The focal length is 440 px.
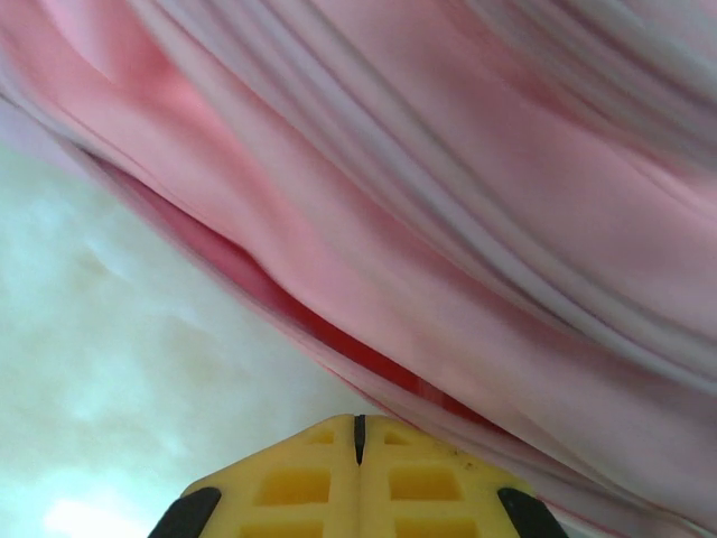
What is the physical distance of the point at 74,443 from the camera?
0.126m

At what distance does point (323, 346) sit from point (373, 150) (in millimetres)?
59

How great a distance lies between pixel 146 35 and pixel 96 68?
1.9 centimetres

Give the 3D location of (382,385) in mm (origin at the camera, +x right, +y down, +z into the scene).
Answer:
(7, 32, 125)

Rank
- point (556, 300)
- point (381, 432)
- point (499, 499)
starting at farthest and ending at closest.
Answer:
point (556, 300), point (381, 432), point (499, 499)

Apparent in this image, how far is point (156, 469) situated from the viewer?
12.6 cm

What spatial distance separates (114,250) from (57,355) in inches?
1.39

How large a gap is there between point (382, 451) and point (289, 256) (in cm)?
6.9

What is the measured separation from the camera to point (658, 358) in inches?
4.86

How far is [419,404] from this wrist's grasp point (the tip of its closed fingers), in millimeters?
35

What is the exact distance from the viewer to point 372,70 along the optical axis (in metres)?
0.131

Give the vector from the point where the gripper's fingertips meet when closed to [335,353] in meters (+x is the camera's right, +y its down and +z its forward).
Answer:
(-0.007, -0.012, 0.033)

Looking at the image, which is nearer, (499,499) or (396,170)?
(499,499)

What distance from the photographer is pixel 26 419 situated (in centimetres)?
12.7

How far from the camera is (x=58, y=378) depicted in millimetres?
129

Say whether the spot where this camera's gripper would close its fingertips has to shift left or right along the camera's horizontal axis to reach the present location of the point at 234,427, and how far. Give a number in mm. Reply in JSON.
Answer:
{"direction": "left", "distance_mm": 37}

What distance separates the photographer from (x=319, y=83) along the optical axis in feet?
0.428

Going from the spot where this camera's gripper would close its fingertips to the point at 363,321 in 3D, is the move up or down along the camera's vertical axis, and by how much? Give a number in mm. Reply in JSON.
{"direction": "up", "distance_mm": 22}

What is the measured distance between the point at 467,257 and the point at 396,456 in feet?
0.223

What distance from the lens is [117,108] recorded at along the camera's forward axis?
0.133m

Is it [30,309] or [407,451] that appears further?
[30,309]

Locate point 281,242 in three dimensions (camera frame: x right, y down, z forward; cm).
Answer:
(-2.3, -0.9, 13.0)

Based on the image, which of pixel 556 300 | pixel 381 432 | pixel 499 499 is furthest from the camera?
pixel 556 300

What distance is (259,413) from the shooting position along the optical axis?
13.0 centimetres

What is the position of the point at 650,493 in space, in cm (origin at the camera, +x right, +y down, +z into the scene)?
(7.7, 5.8, 11.6)

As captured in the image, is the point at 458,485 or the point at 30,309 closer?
the point at 458,485
